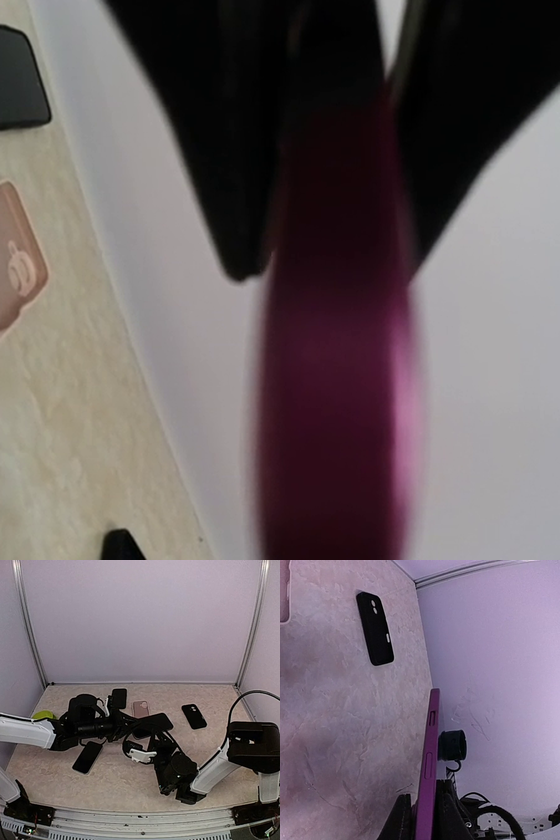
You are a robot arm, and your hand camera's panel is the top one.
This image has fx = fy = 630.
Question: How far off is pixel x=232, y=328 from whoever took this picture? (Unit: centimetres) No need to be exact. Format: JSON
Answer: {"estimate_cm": 63}

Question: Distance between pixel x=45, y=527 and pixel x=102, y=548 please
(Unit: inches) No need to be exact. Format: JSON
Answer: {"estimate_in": 3}

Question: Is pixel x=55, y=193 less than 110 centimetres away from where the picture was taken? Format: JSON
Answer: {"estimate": true}

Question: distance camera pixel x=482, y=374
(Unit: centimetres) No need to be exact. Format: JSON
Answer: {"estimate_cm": 65}

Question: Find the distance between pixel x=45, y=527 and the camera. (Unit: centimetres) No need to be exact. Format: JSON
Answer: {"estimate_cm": 33}

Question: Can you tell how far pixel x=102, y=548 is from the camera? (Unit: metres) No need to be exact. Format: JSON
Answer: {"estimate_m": 0.39}

